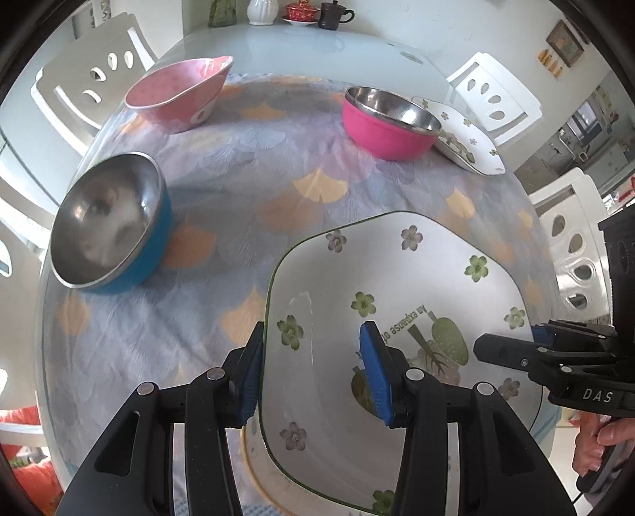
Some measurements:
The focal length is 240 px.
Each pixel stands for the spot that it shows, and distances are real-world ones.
dist the spot at pixel (125,136) to the spot at pixel (458,212): 0.460 m
the spot at pixel (458,212) depth value: 0.271 m
the spot at pixel (178,154) farther than the spot at pixel (329,272) by: 0.082 m
closer to viewer the spot at pixel (424,114) vs the spot at pixel (166,208): The spot at pixel (166,208)
the spot at pixel (125,136) camera range: 0.221 m
